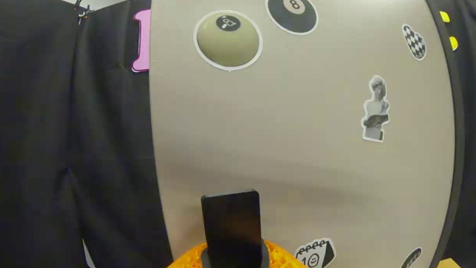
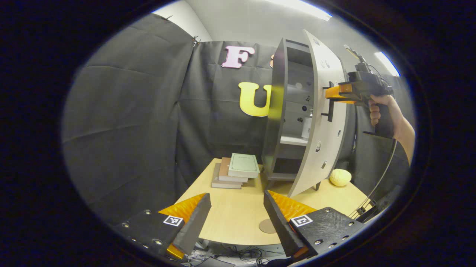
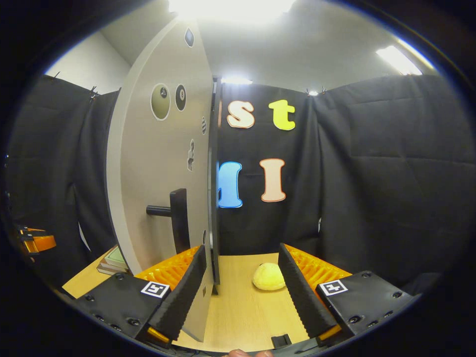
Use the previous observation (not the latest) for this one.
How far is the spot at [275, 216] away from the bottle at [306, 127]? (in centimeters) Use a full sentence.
Going straight from the spot at [275, 216] to the bottle at [306, 127] covers 60cm.

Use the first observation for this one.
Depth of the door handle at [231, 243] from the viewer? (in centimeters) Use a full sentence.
Relative to the camera, the door handle at [231, 243] sits at a depth of 12cm.

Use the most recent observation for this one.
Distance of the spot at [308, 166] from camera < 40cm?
no

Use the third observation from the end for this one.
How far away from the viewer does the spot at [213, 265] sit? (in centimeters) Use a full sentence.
The z-distance from the camera to the spot at [213, 265] is 11cm.

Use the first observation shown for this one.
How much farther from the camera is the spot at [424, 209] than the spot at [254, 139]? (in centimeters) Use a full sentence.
The additional distance from the camera to the spot at [424, 209], beyond the spot at [254, 139], is 8cm.

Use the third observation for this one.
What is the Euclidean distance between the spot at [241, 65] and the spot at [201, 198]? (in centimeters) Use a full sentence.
Going straight from the spot at [241, 65] to the spot at [201, 198] covers 129cm.

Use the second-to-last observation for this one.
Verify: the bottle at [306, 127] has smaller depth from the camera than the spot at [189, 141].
yes

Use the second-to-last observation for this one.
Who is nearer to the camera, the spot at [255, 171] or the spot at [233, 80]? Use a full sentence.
Of the spot at [255, 171] and the spot at [233, 80], the shallower in depth is the spot at [255, 171].

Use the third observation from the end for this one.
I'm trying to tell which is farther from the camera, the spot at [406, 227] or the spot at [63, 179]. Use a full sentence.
Comparing the spot at [406, 227] with the spot at [63, 179], the object at greater depth is the spot at [63, 179].

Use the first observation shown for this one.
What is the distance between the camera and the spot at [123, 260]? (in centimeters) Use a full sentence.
The spot at [123, 260] lies at roughly 88cm from the camera.

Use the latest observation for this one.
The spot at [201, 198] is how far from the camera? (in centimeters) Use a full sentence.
The range from the camera to the spot at [201, 198] is 35cm.

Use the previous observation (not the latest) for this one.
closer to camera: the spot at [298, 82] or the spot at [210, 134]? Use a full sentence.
Depth-wise, of the spot at [298, 82] and the spot at [210, 134], the nearer is the spot at [298, 82].

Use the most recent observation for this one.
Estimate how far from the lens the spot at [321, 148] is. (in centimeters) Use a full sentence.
Relative to the camera, the spot at [321, 148] sits at a depth of 93cm.

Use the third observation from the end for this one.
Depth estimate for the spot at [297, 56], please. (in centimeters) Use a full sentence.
From the lens, the spot at [297, 56] is about 17cm away.

